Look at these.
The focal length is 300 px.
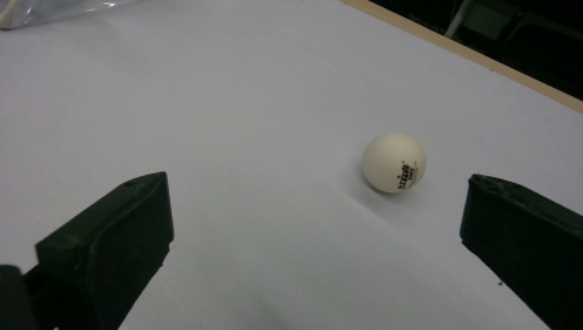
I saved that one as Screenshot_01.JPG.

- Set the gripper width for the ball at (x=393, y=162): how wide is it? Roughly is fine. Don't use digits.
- Four centimetres.
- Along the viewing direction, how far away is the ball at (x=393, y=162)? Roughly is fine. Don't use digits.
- Eighteen centimetres.
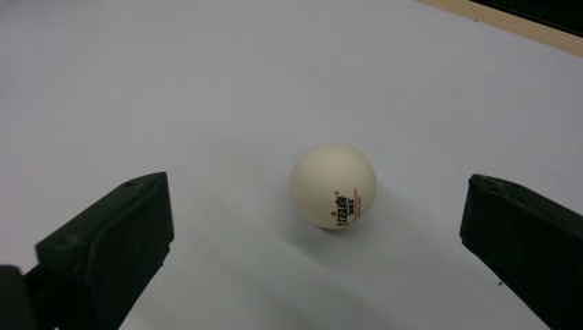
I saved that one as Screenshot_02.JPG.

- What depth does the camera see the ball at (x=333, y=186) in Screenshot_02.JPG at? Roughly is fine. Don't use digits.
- Twelve centimetres.
